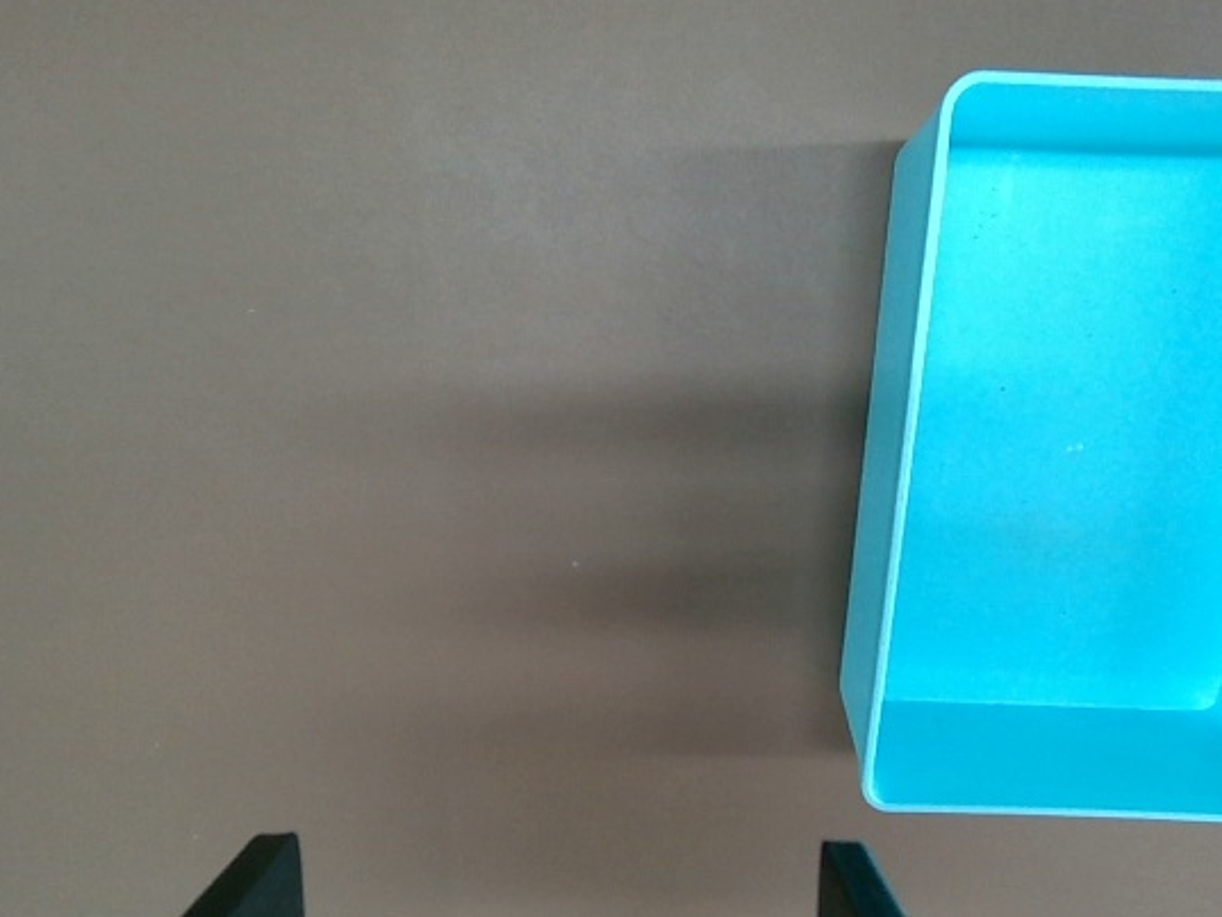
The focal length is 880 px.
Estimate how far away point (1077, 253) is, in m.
0.442
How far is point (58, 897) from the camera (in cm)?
56.2
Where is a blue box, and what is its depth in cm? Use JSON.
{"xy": [1100, 595], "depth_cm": 49.2}
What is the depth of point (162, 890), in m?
0.558
